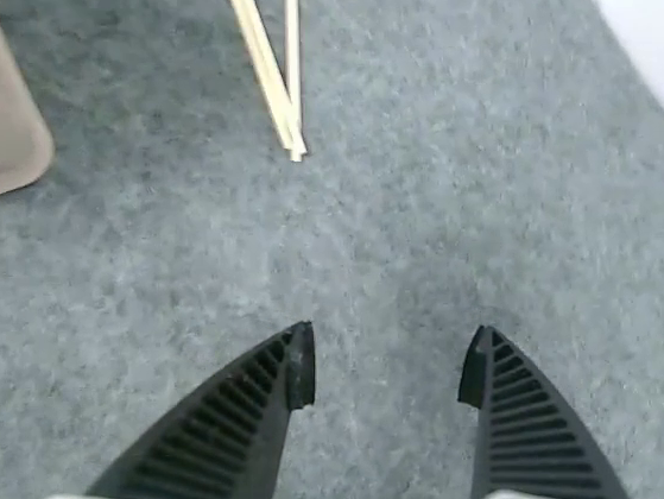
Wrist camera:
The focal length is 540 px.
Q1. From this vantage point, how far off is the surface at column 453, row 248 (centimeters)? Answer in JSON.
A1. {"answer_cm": 32.9}

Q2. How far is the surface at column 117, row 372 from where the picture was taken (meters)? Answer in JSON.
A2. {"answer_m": 0.264}

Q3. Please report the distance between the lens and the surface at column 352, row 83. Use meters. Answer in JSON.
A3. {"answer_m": 0.313}

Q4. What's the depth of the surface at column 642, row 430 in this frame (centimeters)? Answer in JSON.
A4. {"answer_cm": 37.9}

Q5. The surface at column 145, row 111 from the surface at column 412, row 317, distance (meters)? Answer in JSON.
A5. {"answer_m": 0.185}

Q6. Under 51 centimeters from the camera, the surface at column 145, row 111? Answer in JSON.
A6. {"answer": true}

